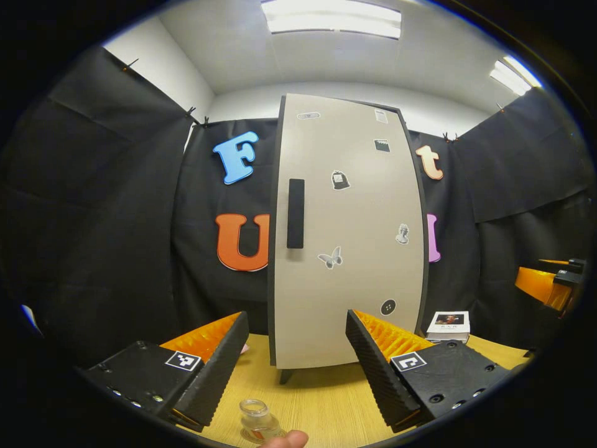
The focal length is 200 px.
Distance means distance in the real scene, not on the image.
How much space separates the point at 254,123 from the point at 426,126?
1514 mm

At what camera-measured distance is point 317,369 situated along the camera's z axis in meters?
0.473

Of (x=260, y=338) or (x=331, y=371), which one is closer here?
(x=331, y=371)

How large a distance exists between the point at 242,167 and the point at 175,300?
0.891 m

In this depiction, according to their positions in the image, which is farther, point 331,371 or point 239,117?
point 239,117

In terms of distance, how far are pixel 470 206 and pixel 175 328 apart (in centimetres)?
189.3

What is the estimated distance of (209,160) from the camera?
1.025 meters

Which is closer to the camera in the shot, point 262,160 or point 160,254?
point 160,254

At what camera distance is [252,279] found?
0.852m

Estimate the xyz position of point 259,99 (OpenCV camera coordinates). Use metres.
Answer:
(-0.418, -1.468, 1.667)

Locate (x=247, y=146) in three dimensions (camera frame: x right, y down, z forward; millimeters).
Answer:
(-293, -506, 1040)

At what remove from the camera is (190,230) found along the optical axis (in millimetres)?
912

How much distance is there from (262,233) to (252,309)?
16.13 inches

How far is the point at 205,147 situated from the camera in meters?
1.044

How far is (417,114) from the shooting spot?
1400 mm

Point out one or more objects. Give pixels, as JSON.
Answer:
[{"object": "clear glass bottle", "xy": [257, 420]}, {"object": "pale beige cabinet door", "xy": [352, 248]}, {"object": "black handle", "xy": [296, 214]}]

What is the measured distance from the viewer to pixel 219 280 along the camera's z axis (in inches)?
33.99

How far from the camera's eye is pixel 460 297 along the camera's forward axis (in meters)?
0.789
